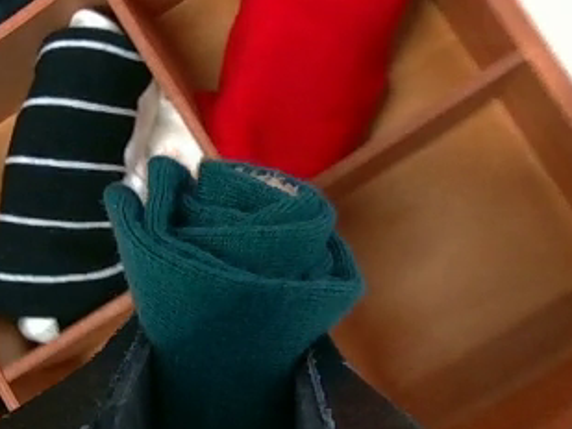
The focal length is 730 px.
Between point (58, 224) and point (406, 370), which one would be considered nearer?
point (58, 224)

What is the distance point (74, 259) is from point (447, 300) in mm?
115

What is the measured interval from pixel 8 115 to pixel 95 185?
6.5 centimetres

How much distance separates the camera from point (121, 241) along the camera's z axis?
119 mm

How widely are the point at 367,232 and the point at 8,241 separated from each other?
0.110m

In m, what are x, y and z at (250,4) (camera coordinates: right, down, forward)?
(-0.010, -0.058, 0.202)

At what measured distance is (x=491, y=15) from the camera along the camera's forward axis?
196mm

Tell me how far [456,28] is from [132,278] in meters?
0.153

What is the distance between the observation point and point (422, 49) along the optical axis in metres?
0.236

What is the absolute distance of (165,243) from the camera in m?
0.116

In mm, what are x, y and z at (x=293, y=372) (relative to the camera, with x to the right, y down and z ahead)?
(1, 26, 117)

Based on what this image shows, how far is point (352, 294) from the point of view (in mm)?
119

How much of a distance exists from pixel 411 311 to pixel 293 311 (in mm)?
126

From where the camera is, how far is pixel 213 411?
118 millimetres

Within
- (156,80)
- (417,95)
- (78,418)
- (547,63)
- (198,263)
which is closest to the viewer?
(78,418)

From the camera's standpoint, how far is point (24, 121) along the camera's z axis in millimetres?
205

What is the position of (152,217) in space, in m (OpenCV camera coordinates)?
(-0.022, 0.001, 0.120)

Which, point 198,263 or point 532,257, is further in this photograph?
point 532,257

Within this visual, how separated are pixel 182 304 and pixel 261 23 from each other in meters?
0.108

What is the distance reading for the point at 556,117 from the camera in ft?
0.639

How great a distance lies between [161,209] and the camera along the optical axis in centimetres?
12.1

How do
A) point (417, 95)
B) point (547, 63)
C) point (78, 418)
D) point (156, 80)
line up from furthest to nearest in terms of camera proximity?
point (417, 95), point (156, 80), point (547, 63), point (78, 418)

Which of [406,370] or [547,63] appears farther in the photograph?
[406,370]
